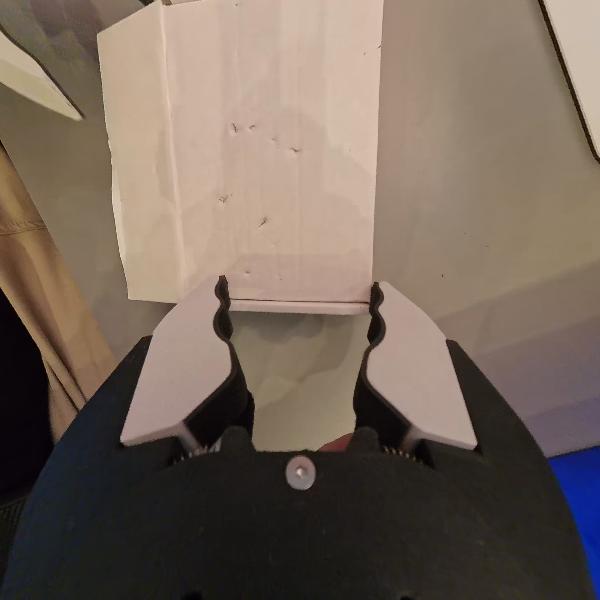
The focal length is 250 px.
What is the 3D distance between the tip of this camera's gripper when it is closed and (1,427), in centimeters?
26.3

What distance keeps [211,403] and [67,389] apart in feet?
0.863

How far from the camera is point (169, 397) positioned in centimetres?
6.7

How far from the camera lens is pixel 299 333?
0.637 feet

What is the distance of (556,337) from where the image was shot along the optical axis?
0.168 metres

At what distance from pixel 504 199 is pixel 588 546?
0.647ft

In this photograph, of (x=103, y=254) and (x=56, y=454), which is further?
(x=103, y=254)

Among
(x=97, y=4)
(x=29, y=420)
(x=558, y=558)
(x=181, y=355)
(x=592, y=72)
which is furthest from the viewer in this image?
(x=29, y=420)

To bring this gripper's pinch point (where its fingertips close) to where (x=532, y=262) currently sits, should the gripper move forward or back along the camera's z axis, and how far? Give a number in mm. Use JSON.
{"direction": "forward", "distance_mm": 21}

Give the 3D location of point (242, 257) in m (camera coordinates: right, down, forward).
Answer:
(-0.031, -0.023, 0.137)

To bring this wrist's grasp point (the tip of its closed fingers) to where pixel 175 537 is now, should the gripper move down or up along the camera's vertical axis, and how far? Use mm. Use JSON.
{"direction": "down", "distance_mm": 49}

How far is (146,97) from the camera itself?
13.3 centimetres

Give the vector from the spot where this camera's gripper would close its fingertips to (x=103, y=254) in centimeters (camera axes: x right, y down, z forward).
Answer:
(-16.2, -2.7, 6.4)

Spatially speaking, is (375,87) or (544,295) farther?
(544,295)

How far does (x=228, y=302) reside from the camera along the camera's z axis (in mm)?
123

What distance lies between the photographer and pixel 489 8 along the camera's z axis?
14.7 centimetres

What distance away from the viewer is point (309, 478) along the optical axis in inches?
1.98

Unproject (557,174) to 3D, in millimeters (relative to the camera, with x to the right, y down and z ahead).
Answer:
(158, -77, 155)

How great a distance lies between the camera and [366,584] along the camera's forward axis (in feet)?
0.122

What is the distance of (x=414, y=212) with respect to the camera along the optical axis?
0.558 ft

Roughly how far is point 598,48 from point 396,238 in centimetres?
14.3

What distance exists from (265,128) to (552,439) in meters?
0.274

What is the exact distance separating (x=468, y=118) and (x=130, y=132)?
0.201 metres

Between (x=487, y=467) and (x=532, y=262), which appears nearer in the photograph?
(x=487, y=467)

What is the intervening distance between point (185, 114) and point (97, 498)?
0.157m

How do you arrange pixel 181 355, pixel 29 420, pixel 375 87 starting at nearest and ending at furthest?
pixel 181 355 < pixel 375 87 < pixel 29 420

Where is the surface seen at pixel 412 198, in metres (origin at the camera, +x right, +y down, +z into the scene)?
(0.075, -0.068, 0.169)
